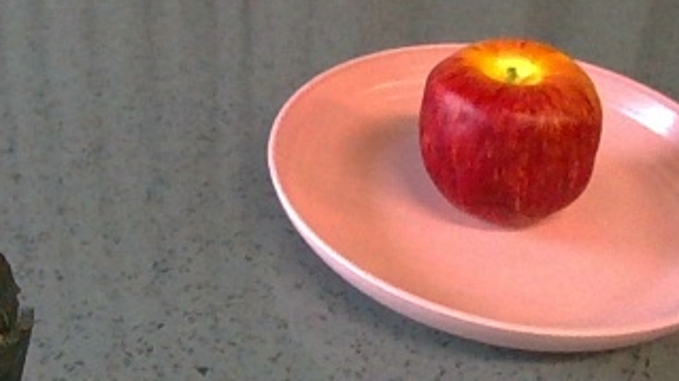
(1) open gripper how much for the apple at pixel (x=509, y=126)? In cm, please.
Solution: 6.9 centimeters
